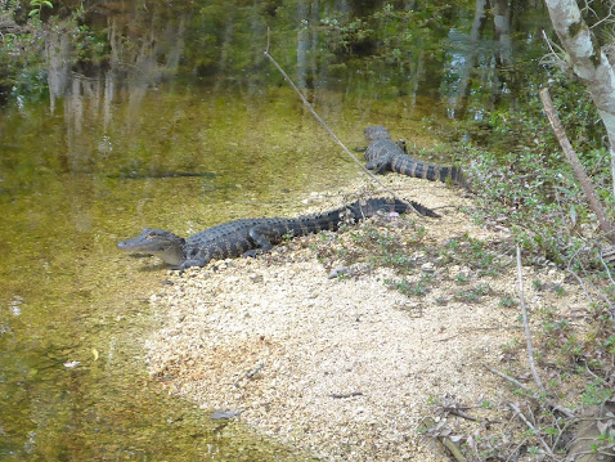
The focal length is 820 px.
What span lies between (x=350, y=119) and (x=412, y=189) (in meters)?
2.44

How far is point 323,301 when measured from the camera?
6.06 meters

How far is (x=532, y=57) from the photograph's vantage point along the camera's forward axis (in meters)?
13.1

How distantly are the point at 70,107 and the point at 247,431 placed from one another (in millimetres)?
6576

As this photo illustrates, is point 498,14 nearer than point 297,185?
No

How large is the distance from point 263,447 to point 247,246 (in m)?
2.67

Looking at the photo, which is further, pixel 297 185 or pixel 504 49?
pixel 504 49

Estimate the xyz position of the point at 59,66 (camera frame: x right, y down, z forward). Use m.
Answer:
(-3.59, -2.39, 11.87)

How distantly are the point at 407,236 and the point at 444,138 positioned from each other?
10.9 ft

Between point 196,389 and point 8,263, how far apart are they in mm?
2406

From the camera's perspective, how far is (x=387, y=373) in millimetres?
5169

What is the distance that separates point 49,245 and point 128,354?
187 centimetres

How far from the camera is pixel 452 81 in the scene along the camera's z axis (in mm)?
11938

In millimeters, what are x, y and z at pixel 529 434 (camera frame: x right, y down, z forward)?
(1184, 1085, 4356)

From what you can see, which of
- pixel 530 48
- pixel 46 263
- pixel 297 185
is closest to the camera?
pixel 46 263

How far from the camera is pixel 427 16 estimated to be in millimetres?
15302

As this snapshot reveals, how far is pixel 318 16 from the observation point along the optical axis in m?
14.9

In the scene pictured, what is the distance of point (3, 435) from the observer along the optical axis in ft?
15.9

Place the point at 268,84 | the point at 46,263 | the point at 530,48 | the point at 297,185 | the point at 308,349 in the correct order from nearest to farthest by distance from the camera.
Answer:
1. the point at 308,349
2. the point at 46,263
3. the point at 297,185
4. the point at 268,84
5. the point at 530,48

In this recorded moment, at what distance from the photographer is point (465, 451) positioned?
455 cm

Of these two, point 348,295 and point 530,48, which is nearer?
point 348,295

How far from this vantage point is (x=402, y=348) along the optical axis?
211 inches

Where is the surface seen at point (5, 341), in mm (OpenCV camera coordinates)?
(-2129, 781, 5764)
